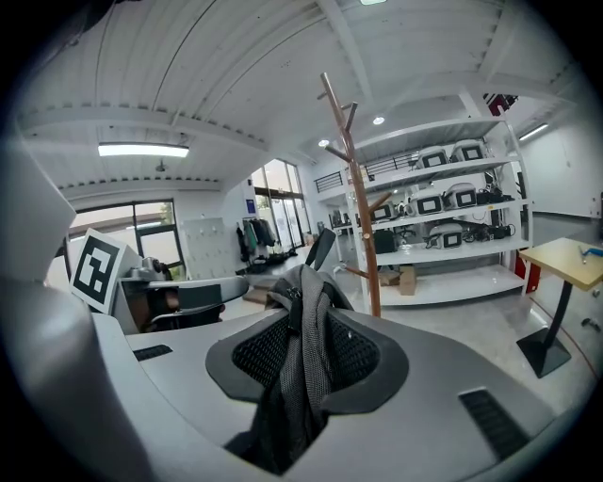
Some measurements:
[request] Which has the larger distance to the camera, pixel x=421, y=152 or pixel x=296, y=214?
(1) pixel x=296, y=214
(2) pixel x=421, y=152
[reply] 1
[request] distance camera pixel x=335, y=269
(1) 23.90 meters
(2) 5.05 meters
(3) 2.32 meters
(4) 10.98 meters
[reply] 3
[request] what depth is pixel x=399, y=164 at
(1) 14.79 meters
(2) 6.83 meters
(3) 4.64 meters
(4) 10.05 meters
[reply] 3
